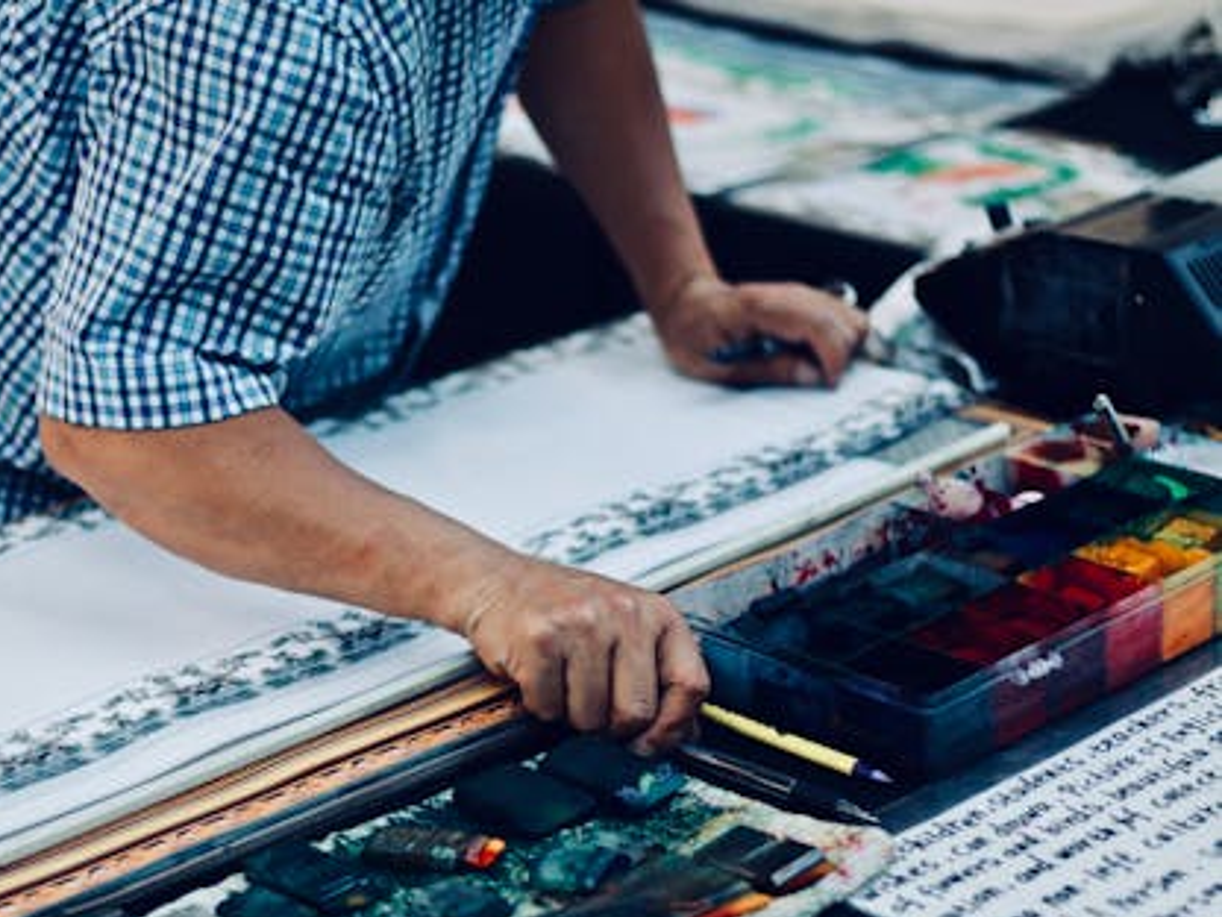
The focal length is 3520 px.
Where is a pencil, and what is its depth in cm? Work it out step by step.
Position in the image: (794, 745)
Edge pixels: (703, 709), (894, 780)
Size in pixels = √((894 − 703)² + (780 − 709)²) = 204 px
True size ≈ 8.5 cm
Depth = focal length × true size ÷ size in pixels = 3520 × 8.5 ÷ 204 = 146.7 cm
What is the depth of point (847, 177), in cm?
221.5
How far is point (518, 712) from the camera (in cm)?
152.3
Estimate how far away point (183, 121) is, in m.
1.500
